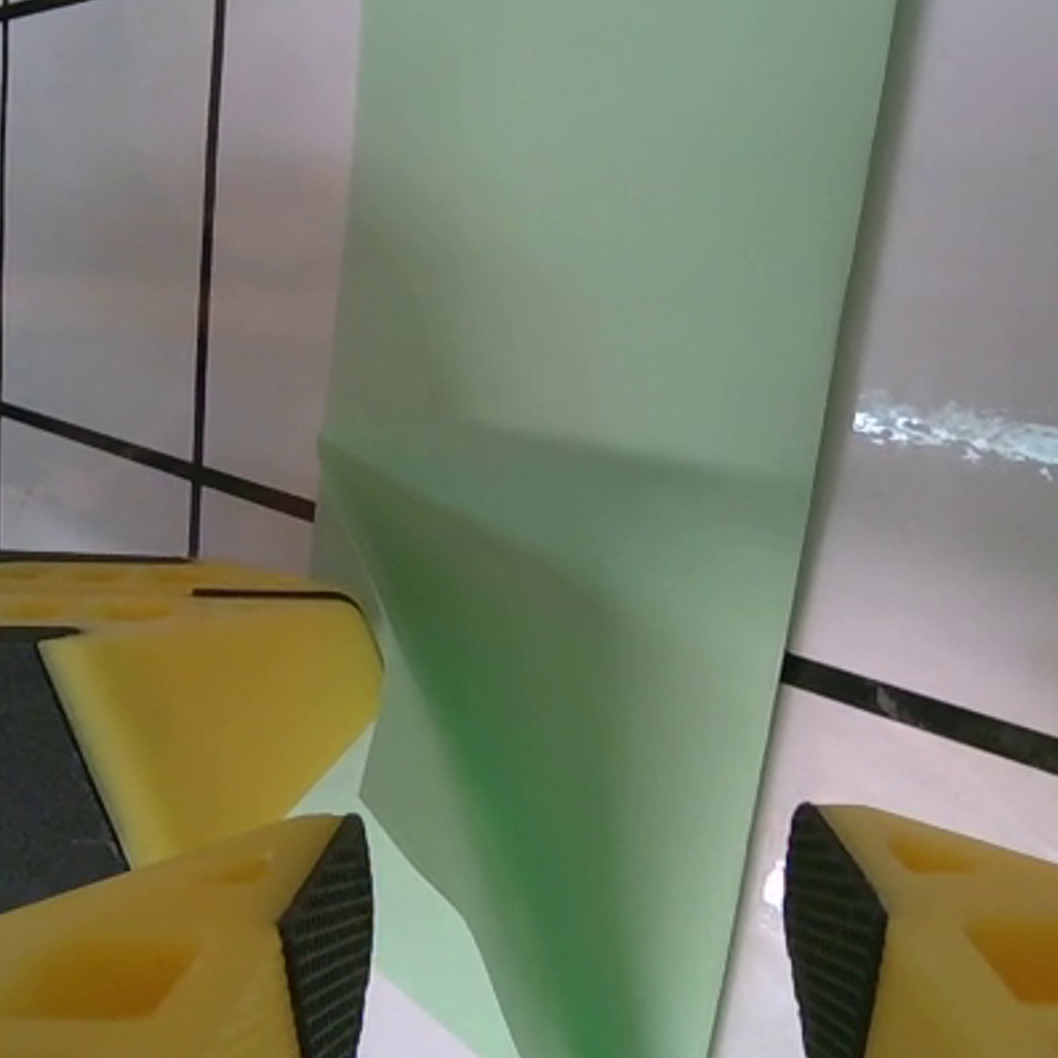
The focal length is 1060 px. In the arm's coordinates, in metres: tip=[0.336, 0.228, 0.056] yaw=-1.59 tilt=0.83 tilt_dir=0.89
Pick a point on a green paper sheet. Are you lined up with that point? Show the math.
Green paper sheet: at (624, 41)
Spot straight below the gripper: (819, 759)
Gap right in the picture ≈ -0.024 m
Gap up in the picture ≈ 0.093 m
Picture right, in the arm's axes = (cos(yaw), sin(yaw)) = (cos(-1.59), sin(-1.59)) = (-0.019, -1.000)
Picture up, in the arm's axes = (-sin(yaw), cos(yaw)) = (1.000, -0.019)
Move = gap right × picture right + gap up × picture up = -0.024 × (-0.019, -1.000) + 0.093 × (1.000, -0.019) = (0.093, 0.022) m
Goal = tip + move = (0.336, 0.228) + (0.093, 0.022) = (0.429, 0.250) m
Length of the move = √(0.093² + 0.022²) = 0.096 m
Lined up (within 0.02 m)? 0.096 ≥ 0.02, so no
